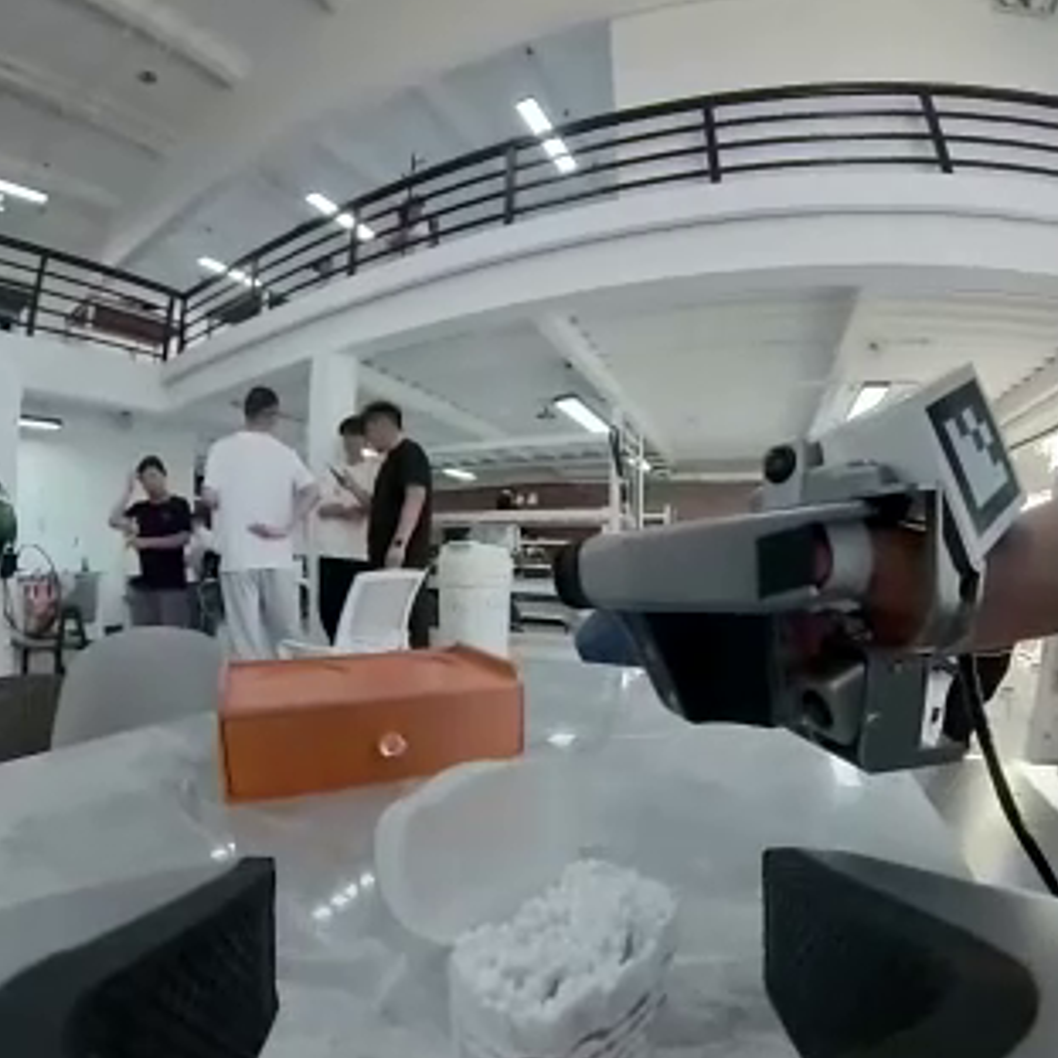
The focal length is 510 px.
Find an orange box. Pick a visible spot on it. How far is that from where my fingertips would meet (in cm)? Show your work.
Where the fingertips would meet: at (552, 842), depth ≈ 11.0 cm
Orange box: at (311, 726), depth ≈ 34.3 cm
Ahead = object depth − fingertip depth = 34.3 − 11.0 = 23.3 cm
Right of the fingertips ≈ -15.4 cm
Down from the fingertips ≈ 3.1 cm
Straight-line distance = √(ahead² + right² + down²) = √(23.3² + (-15.4)² + 3.1²) = 28.1 cm
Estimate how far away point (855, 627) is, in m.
0.183
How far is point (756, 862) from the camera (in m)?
0.272
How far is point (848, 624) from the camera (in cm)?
18.6
